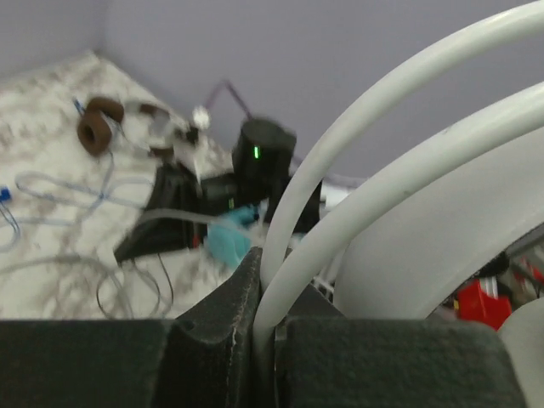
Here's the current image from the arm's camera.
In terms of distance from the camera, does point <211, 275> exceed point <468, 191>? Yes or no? Yes.
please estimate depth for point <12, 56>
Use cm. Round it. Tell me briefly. Estimated at 73 centimetres.
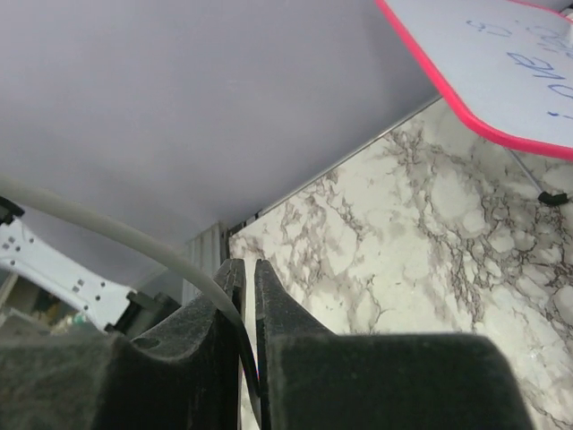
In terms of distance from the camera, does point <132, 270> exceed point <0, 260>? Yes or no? Yes.
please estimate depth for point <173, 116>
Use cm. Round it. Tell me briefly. Estimated at 64 centimetres.
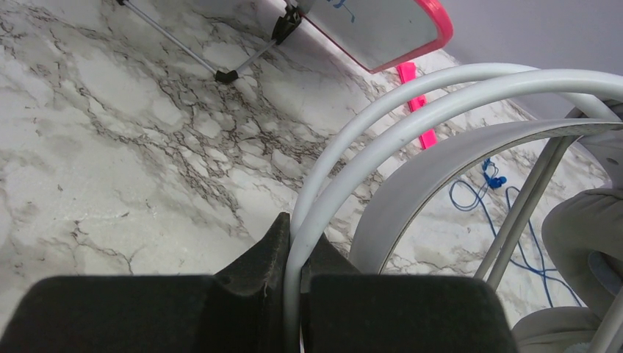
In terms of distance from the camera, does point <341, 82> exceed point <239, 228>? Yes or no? Yes.
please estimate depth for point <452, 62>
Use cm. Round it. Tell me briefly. Estimated at 55 centimetres.
